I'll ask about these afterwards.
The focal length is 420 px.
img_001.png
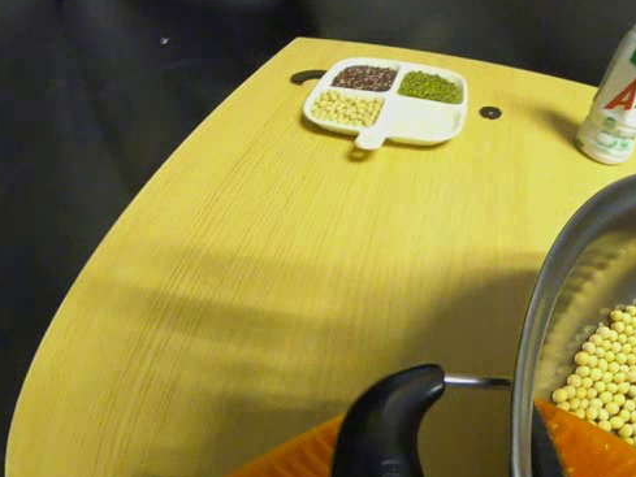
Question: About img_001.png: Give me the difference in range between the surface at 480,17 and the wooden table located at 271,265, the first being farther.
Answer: Roughly 212 millimetres farther from the camera.

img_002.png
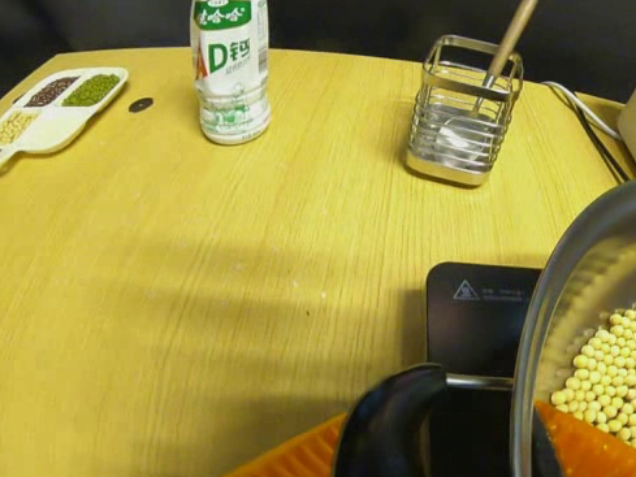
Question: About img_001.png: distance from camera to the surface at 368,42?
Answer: The surface at 368,42 sits about 568 millimetres away.

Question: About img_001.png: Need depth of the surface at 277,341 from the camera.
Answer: Roughly 250 millimetres from the viewpoint.

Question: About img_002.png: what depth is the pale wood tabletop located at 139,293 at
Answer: Approximately 266 millimetres.

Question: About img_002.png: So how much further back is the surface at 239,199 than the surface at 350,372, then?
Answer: Roughly 97 millimetres.

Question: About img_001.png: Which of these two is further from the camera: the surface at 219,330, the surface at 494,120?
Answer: The surface at 494,120 is further away.

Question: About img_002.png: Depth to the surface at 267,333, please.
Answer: About 246 millimetres.

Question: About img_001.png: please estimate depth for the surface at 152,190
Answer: 348 millimetres or so.

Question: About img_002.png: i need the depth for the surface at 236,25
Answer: It's about 274 millimetres away.

